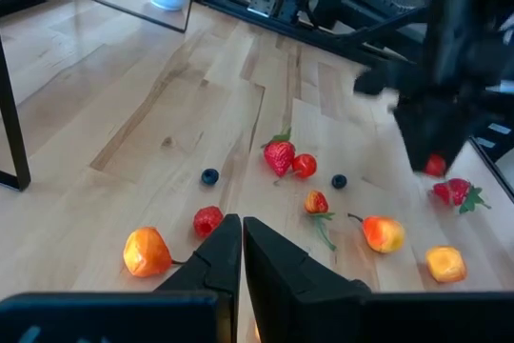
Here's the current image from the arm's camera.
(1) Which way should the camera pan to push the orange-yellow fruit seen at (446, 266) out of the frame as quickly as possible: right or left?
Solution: left
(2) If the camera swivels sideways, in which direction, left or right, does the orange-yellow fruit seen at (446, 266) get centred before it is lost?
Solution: right
